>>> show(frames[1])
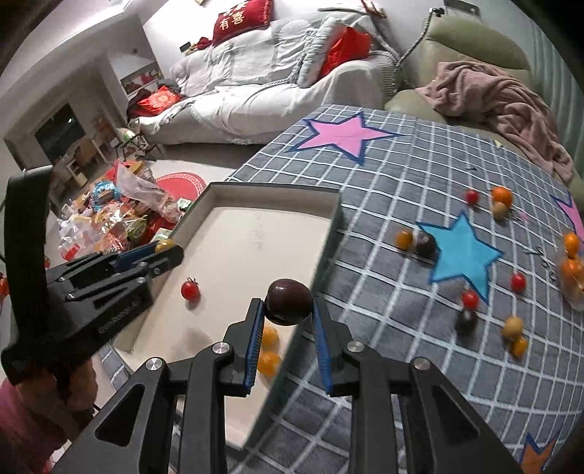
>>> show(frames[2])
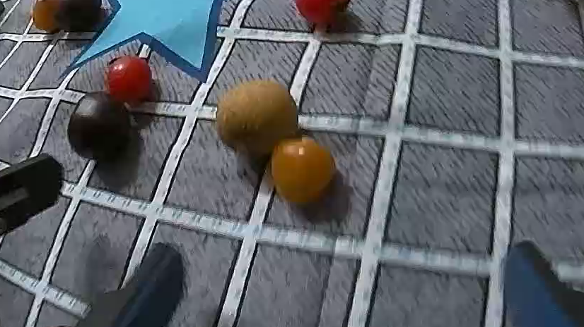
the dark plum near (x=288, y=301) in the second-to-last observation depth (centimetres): 11.3
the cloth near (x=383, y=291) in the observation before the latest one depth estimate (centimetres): 20.9
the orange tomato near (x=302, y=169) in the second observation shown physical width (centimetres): 2.0
